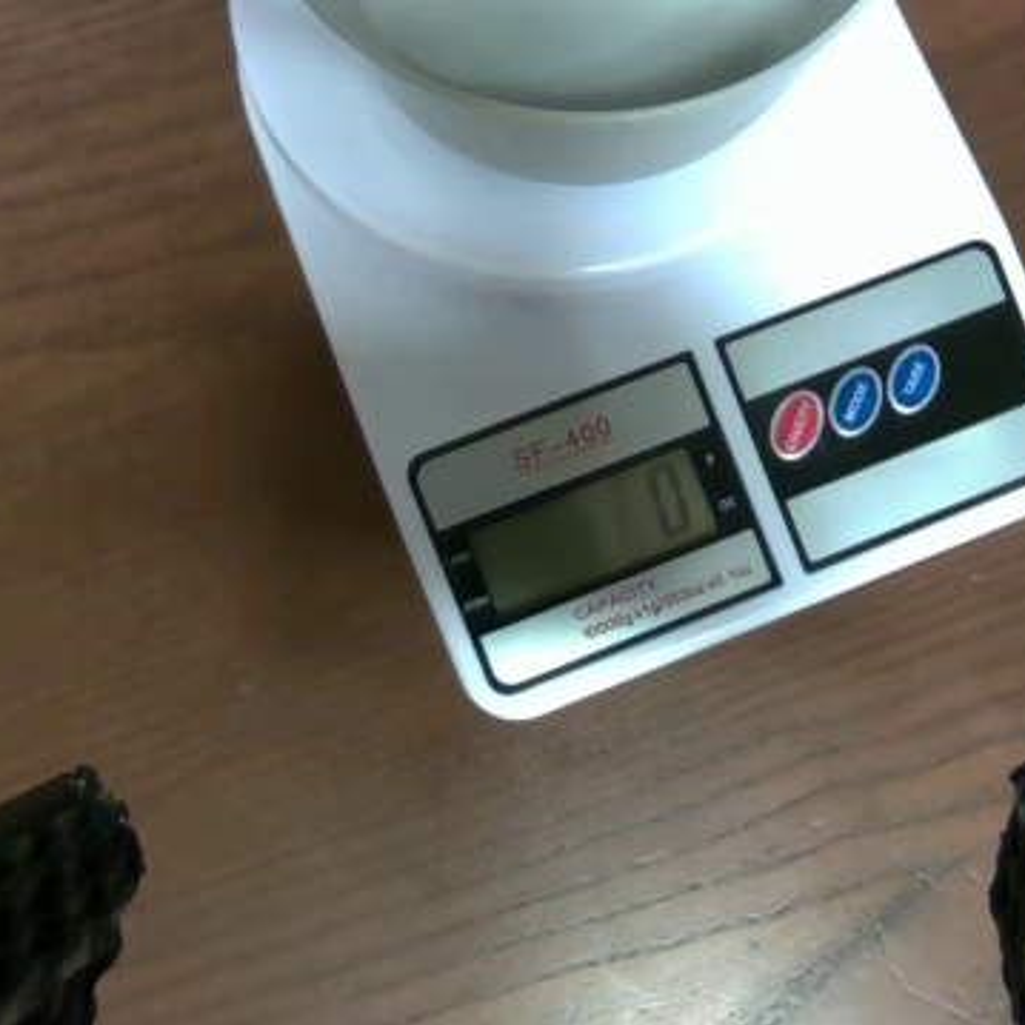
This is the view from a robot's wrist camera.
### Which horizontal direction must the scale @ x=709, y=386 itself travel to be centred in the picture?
Left.

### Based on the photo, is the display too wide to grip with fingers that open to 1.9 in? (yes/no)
No.

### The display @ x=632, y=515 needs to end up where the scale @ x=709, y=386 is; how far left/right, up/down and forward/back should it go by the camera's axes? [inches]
Right by 0.7 in, up by 1.1 in, forward by 0.1 in.

